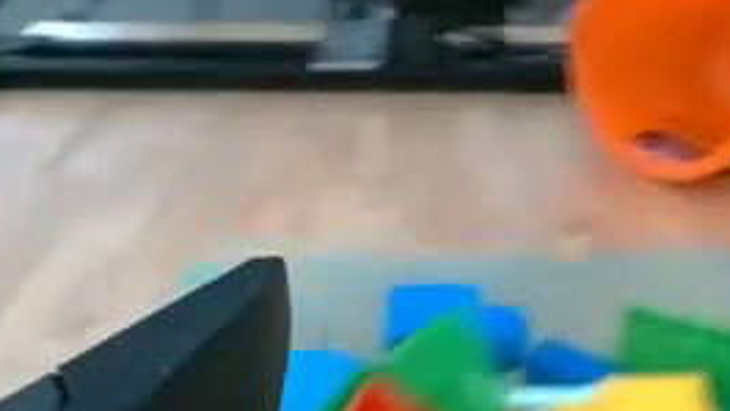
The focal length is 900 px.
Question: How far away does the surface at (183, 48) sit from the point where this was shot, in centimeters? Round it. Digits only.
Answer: 78

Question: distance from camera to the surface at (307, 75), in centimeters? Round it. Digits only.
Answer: 73

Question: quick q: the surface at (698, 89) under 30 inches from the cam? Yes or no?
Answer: yes

